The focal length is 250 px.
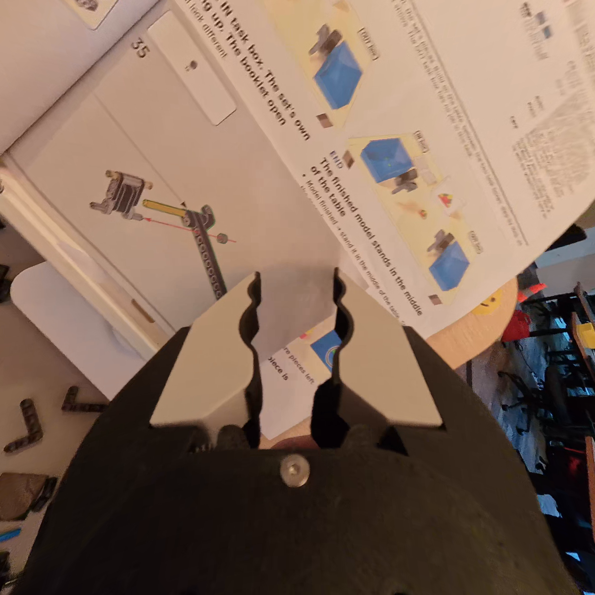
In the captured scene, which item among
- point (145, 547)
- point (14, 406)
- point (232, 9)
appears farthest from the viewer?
point (14, 406)

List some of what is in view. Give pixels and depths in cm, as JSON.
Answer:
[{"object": "printed sheet", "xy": [402, 135], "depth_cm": 15.0}]

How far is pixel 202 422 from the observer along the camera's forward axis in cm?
6.2

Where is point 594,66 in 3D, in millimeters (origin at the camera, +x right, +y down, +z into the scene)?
(213, -165, 179)

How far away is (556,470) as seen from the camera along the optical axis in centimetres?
189.5

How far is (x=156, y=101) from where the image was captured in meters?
0.135

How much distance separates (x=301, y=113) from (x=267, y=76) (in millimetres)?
26

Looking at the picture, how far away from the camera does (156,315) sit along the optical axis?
0.527ft

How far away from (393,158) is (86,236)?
0.620ft

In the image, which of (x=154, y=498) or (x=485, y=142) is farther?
(x=485, y=142)

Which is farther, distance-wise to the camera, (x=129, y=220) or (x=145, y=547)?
(x=129, y=220)

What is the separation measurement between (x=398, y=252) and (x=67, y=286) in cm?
33.8

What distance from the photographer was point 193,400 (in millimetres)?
67

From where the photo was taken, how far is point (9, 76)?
114mm

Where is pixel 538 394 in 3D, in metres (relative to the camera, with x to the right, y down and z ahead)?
(3.070, 1.239, 3.184)

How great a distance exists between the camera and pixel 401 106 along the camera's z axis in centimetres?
14.7

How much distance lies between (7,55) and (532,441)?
4417 millimetres

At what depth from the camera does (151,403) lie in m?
0.065
